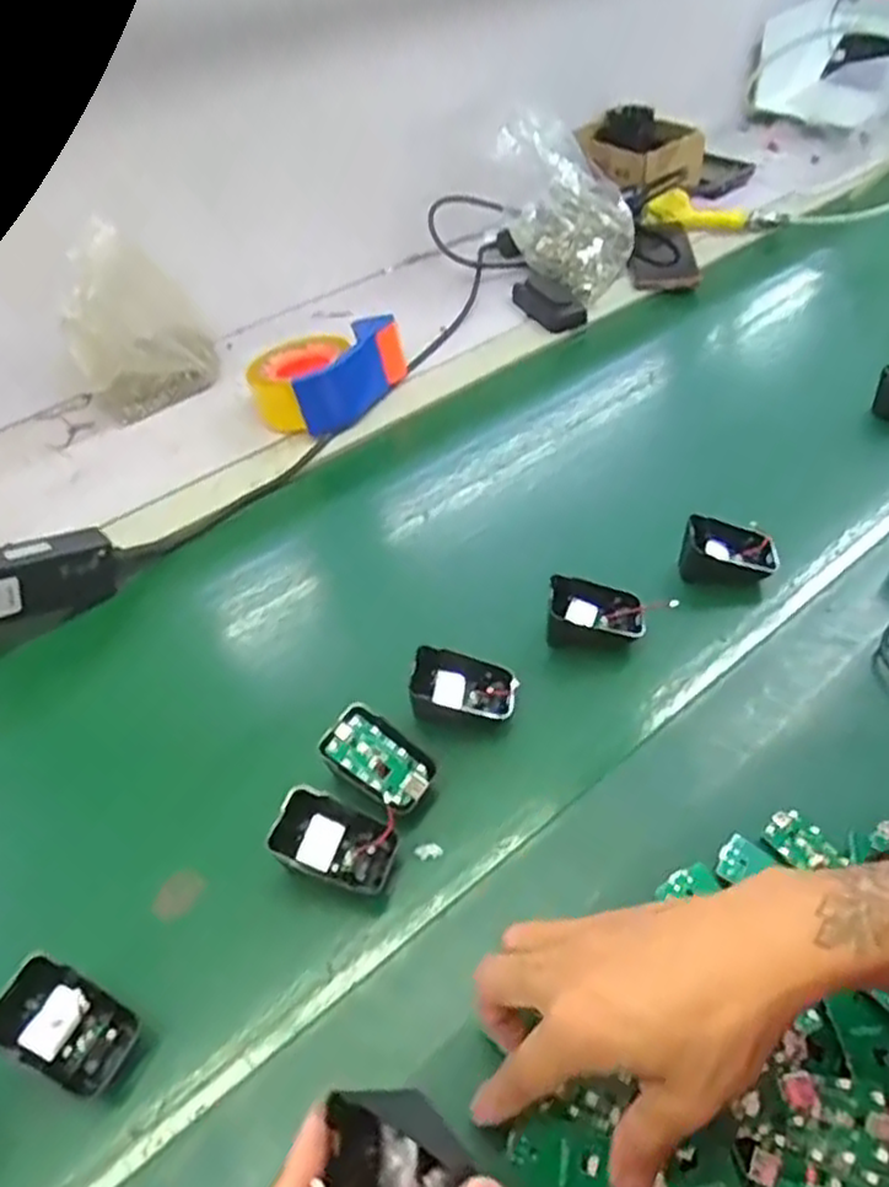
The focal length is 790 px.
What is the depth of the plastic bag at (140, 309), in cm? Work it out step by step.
Edge pixels: (91, 221), (189, 396)
True size ≈ 19.8 cm
Size in pixels = √((189 − 91)² + (396 − 221)²) = 201 px
Depth = focal length × true size ÷ size in pixels = 790 × 19.8 ÷ 201 = 77.8 cm
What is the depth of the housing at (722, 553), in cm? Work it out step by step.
Edge pixels: (679, 554), (777, 554)
True size ≈ 7.5 cm
Size in pixels = 777 − 679 = 98 px
Depth = focal length × true size ÷ size in pixels = 790 × 7.5 ÷ 98 = 60.5 cm
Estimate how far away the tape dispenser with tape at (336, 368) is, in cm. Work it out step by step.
Edge pixels: (256, 406), (405, 357)
True size ≈ 15.6 cm
Size in pixels = √((405 − 256)² + (406 − 357)²) = 157 px
Depth = focal length × true size ÷ size in pixels = 790 × 15.6 ÷ 157 = 78.5 cm
